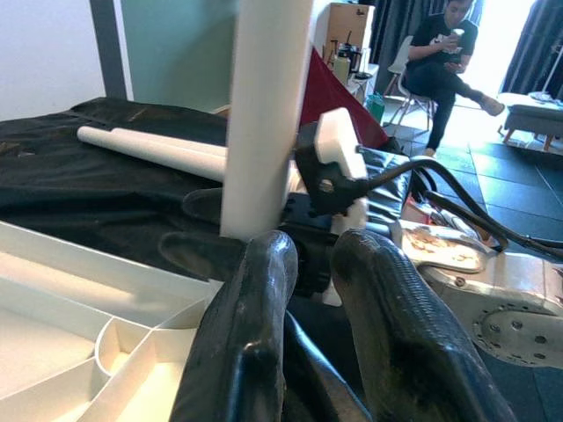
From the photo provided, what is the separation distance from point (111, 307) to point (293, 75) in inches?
7.42

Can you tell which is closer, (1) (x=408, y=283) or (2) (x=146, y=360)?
(1) (x=408, y=283)

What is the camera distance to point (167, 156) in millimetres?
452

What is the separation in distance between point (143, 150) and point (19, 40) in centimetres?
33.3

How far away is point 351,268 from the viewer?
0.284ft

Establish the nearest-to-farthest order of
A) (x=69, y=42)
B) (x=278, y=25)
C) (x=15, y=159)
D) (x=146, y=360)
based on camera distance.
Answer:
(x=278, y=25), (x=146, y=360), (x=15, y=159), (x=69, y=42)

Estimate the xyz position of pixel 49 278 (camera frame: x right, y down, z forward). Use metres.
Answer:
(-0.169, 0.049, 0.253)

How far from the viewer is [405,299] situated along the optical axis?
6.5cm

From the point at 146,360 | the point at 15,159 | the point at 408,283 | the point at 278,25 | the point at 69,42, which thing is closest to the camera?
the point at 408,283

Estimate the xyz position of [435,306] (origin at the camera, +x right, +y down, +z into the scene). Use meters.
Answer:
(0.027, 0.017, 0.065)

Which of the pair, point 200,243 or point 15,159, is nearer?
point 200,243

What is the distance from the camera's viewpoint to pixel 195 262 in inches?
8.25

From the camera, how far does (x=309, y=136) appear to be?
180mm

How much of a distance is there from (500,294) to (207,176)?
0.342 metres

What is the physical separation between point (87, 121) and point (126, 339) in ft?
1.520

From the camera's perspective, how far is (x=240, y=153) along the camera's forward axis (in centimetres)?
18.7

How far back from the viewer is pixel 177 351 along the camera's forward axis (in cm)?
21.2

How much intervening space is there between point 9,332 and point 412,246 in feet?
0.825

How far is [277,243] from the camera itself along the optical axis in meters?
0.090

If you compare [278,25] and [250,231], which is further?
[250,231]

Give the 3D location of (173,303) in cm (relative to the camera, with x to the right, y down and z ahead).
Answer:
(-7.7, 6.4, 24.3)

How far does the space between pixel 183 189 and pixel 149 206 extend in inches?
3.31

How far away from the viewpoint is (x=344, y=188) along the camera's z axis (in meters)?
0.172
